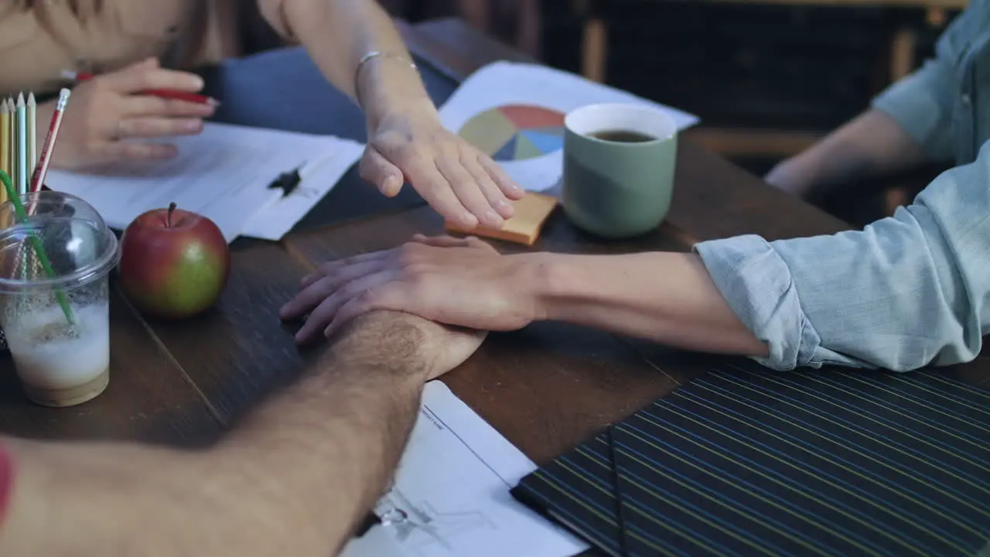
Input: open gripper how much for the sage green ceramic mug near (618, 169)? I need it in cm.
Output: Around 10.1cm across.
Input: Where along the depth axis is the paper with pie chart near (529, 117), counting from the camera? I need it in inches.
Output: I'd say 50.4in.
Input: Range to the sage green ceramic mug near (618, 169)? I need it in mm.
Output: Maybe 1071mm.
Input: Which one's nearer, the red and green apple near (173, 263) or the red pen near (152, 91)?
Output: Should be the red and green apple.
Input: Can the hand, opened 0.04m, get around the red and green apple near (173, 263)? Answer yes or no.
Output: no
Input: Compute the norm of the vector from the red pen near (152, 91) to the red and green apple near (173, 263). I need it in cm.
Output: Straight line: 27.3cm.
